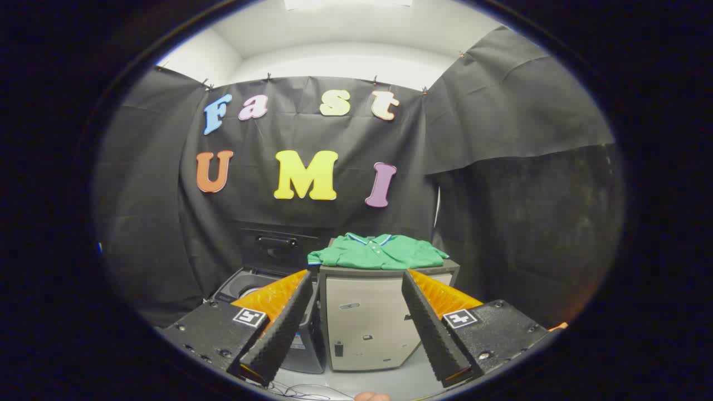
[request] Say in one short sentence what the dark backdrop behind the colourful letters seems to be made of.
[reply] It seems to be made of black fabric.
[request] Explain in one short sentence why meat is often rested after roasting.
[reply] Resting lets the juices redistribute so the meat stays moist when it is cut.
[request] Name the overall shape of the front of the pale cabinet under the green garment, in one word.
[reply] Rectangular
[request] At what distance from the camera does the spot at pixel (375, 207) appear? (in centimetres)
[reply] 105.4 cm.
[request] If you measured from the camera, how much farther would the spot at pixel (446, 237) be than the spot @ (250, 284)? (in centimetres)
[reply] 39.1 cm.
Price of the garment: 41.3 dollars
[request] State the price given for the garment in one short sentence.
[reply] The garment's price is 41.3 dollars.
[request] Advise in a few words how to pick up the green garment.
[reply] Pinch gently and lift slowly.
